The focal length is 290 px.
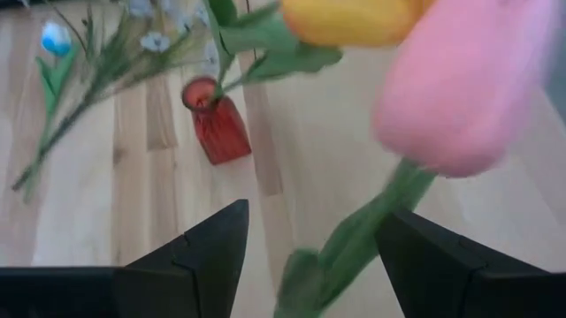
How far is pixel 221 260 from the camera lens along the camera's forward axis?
0.07 metres

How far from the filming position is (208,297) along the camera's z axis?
0.07 meters

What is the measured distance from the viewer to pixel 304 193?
185 millimetres

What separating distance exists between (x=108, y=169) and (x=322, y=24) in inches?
14.06

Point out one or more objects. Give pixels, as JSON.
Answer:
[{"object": "pink tulip", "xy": [464, 88]}]

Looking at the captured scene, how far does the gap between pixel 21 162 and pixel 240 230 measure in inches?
16.45

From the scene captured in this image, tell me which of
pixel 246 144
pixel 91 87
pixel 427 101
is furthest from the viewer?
pixel 91 87

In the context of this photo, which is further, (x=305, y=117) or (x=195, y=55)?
(x=195, y=55)

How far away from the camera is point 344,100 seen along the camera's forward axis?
20.6 centimetres

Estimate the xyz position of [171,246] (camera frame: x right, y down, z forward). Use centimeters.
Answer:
(-2.7, 2.1, 6.8)

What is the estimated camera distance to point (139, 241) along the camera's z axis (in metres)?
0.32

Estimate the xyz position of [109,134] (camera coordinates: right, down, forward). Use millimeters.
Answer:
(-226, -33, 369)

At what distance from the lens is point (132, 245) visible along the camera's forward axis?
32.2 centimetres

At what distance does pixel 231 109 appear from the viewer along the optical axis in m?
0.29

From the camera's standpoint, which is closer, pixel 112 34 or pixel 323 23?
pixel 323 23

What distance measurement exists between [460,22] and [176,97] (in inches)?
14.68

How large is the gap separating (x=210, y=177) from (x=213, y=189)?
15mm

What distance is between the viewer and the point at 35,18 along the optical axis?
0.44m
